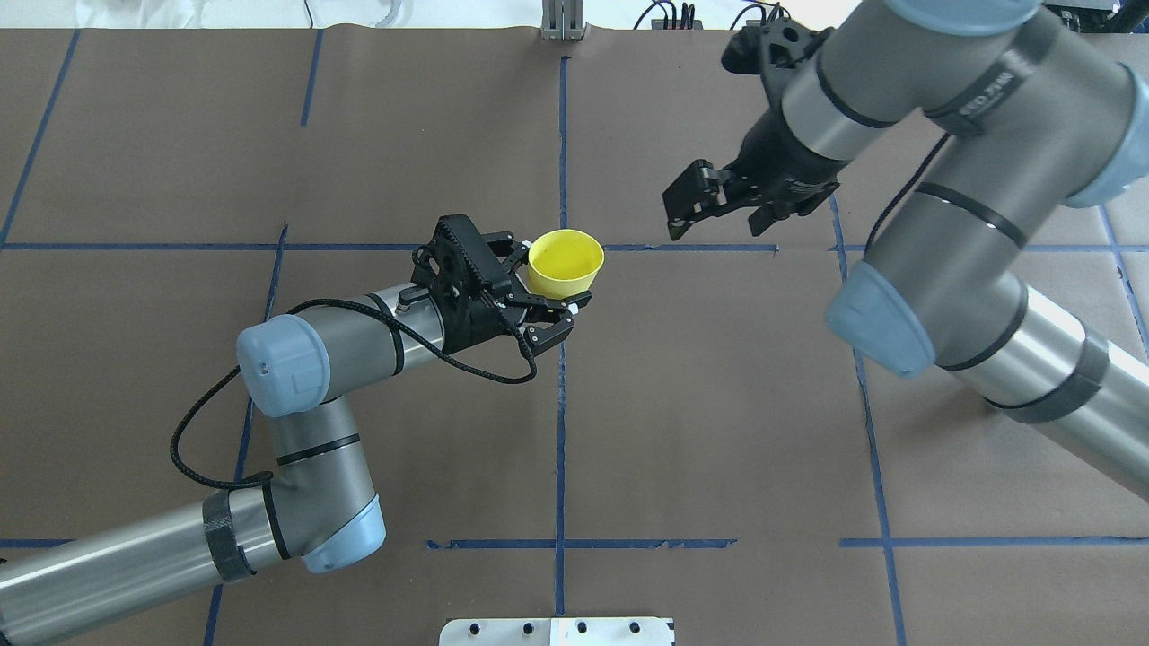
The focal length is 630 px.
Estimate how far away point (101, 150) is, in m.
0.944
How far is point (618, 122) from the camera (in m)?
0.978
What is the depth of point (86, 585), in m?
0.491
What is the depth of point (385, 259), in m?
0.891
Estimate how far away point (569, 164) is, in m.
0.945
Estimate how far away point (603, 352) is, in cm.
84.8
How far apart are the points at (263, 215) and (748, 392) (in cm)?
72.7
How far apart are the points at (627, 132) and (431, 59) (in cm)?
34.5
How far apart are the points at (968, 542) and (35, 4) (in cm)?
178.0
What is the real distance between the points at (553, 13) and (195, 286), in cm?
66.5
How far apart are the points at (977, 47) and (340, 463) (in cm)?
56.7
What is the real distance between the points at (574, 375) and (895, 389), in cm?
42.3
